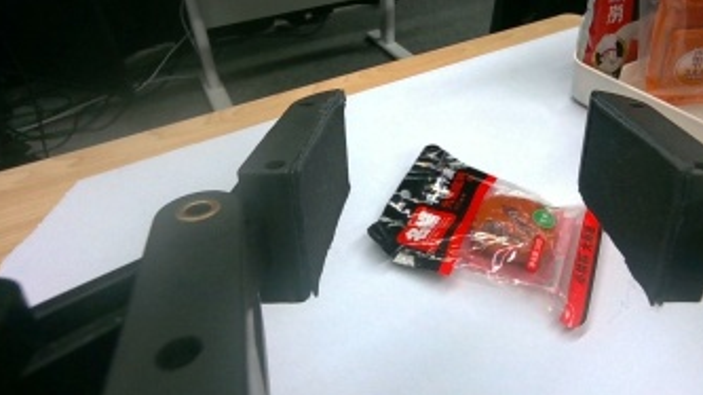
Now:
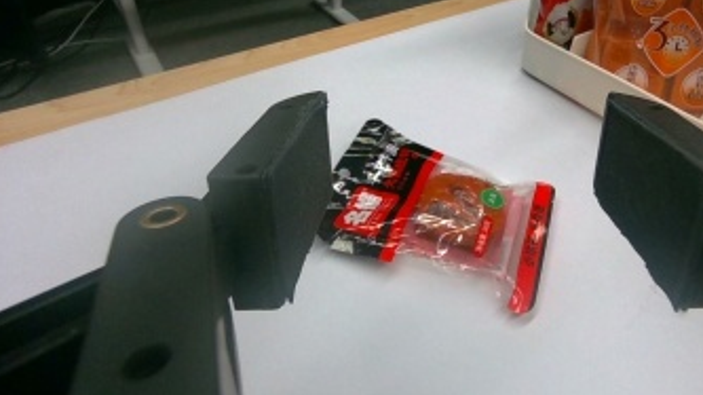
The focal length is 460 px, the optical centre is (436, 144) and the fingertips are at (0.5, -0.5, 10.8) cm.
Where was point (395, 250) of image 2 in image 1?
[453, 264]
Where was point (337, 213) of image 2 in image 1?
[399, 229]
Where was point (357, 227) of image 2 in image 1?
[418, 242]
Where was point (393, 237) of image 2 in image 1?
[451, 253]
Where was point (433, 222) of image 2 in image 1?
[488, 240]
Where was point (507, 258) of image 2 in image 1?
[559, 276]
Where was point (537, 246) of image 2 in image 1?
[588, 265]
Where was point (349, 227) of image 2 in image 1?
[410, 242]
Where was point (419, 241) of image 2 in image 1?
[475, 257]
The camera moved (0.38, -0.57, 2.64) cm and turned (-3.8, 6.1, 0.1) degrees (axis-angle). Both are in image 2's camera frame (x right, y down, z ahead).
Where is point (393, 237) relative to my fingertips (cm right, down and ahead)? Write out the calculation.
In image 1: (451, 253)
Lens distortion: small
With the camera's turn undone = (451, 253) rotated by (3.8, -6.1, -0.1) degrees = (402, 221)
Disparity in y = 221 − 237 = -16 px
Pixels from centre = 221 − 144 = 77 px
Depth = (focal length × move down − pixels from centre × move ahead) / disparity = (460 × (-0.57) − 77 × 2.64) / (-16) = (-262.2 − 203.28) / (-16) = -465.48 / (-16) = 29.1 cm
Right of the camera = (x − centre x) × depth / focal length = (393 − 436) × 29.1 / 460 = -2.7 cm
Down from the camera = (y − centre y) × depth / focal length = (237 − 144) × 29.1 / 460 = 5.9 cm
From the fingertips = (right, down, depth) − fingertips = (-2.7, 5.9, 29.1) − (0.5, -0.5, 10.8) = (-3.2, 6.4, 18.3) cm
If I closed now, would that point be between the fingertips? no
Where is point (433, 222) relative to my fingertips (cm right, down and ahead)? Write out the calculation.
In image 1: (488, 240)
Lens distortion: small
With the camera's turn undone = (488, 240) rotated by (3.8, -6.1, -0.1) degrees = (439, 208)
Disparity in y = 208 − 222 = -14 px
Pixels from centre = 208 − 144 = 64 px
Depth = (focal length × move down − pixels from centre × move ahead) / disparity = (460 × (-0.57) − 64 × 2.64) / (-14) = (-262.2 − 168.96) / (-14) = -431.16 / (-14) = 30.8 cm
Right of the camera = (x − centre x) × depth / focal length = (433 − 436) × 30.8 / 460 = -0.2 cm
Down from the camera = (y − centre y) × depth / focal length = (222 − 144) × 30.8 / 460 = 5.2 cm
From the fingertips = (right, down, depth) − fingertips = (-0.2, 5.2, 30.8) − (0.5, -0.5, 10.8) = (-0.7, 5.7, 20.0) cm
If I closed now, would that point be between the fingertips? no
